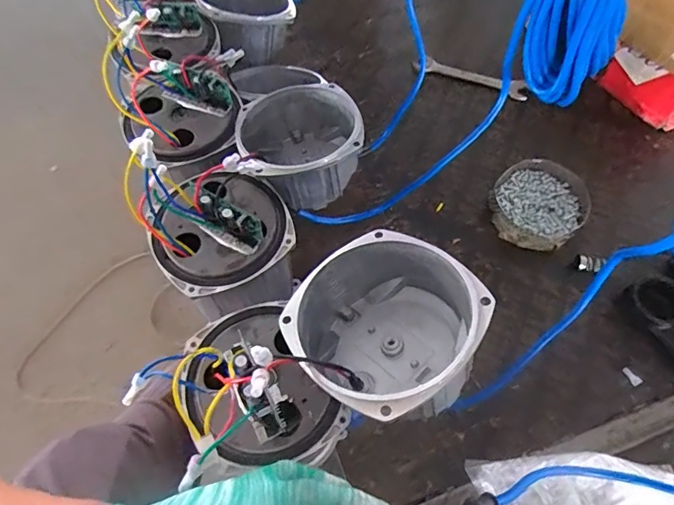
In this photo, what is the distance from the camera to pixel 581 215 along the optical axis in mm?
698

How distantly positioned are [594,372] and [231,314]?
496 millimetres

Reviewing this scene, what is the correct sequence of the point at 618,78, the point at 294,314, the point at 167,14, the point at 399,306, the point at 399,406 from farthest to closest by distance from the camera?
the point at 618,78 > the point at 167,14 > the point at 399,306 > the point at 294,314 > the point at 399,406

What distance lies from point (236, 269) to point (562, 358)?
46.4cm

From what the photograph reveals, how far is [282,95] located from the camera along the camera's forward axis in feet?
1.72

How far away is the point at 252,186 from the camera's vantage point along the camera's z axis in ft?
1.54

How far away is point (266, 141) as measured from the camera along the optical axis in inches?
21.90

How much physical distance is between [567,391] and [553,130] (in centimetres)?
45.2

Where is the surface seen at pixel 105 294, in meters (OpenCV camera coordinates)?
(-0.886, 0.160, 1.747)

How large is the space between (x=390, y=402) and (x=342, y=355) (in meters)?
0.10

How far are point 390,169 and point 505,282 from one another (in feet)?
0.85

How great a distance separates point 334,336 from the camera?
39.6cm

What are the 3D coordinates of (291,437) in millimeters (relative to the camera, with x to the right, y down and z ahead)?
(-36, 145, 358)

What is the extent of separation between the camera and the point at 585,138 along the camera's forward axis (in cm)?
79.9

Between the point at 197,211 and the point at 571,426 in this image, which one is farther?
the point at 571,426

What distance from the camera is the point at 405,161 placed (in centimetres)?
77.1

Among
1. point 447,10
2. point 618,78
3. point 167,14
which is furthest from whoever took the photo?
point 447,10

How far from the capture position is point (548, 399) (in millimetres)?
598

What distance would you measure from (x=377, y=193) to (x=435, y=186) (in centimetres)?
9.4

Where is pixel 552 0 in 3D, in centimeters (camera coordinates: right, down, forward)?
(17.9, -20.9, 38.0)

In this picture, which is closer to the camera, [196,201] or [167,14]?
[196,201]

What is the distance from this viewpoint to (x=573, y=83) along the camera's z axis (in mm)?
428
